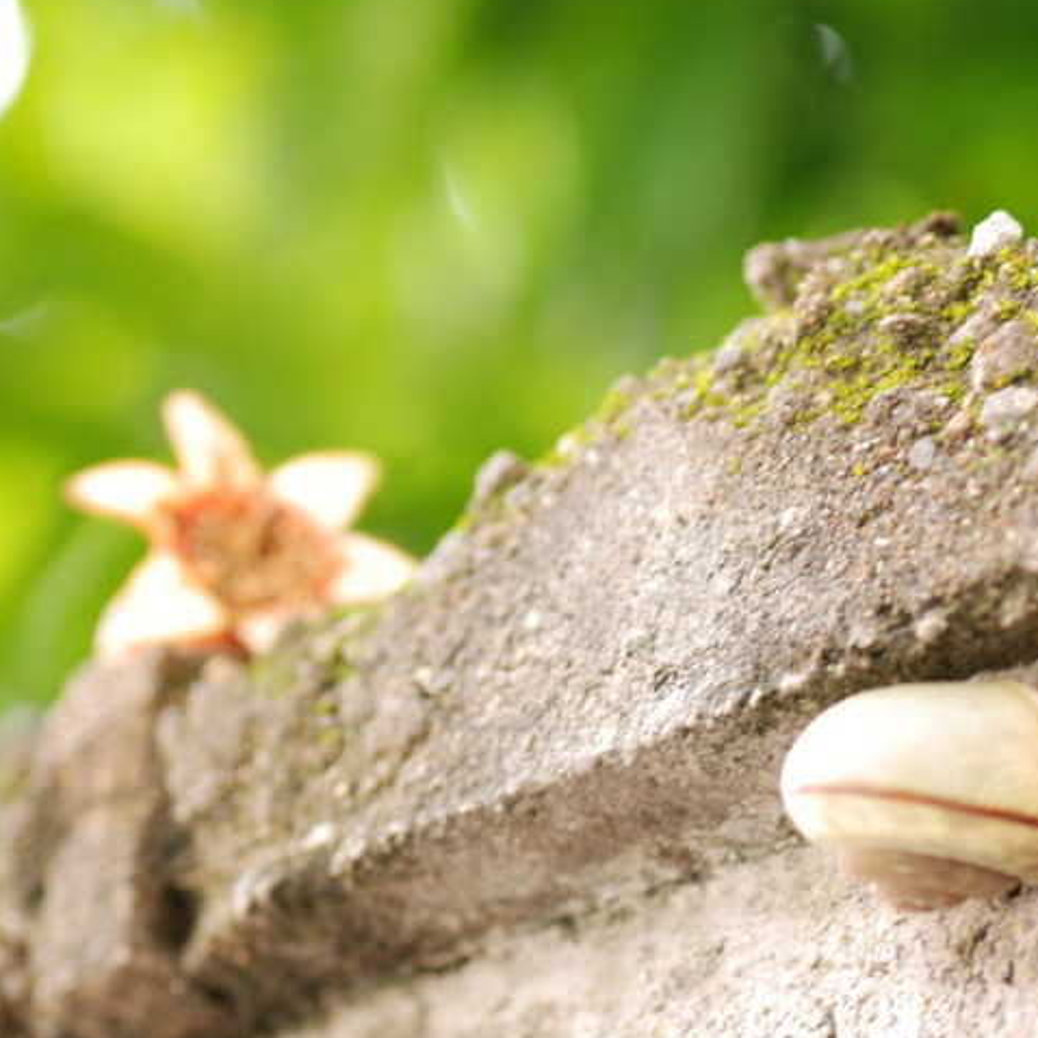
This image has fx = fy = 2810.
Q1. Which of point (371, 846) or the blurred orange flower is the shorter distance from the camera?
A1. The closer one is point (371, 846).

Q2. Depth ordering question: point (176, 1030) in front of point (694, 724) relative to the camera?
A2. no

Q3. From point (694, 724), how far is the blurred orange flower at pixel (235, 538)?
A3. Straight line: 84 mm.

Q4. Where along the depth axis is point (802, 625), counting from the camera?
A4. It's 213 mm away.

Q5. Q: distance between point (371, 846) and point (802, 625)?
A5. approx 46 mm

